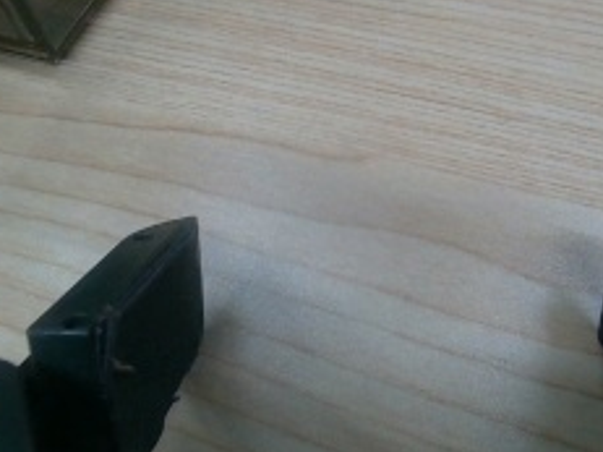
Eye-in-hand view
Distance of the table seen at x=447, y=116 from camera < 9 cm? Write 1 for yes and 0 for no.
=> 0
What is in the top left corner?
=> Corner of a dark-edged, brownish object
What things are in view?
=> Wooden surface, black gripper fingers, dark-edged object
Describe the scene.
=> A pale wooden surface with visible grain fills most of the view. A black gripper finger reaches in at the lower left, and a sliver of something black shows at the right edge. Part of a dark-edged, brownish object is cut off by the frame.
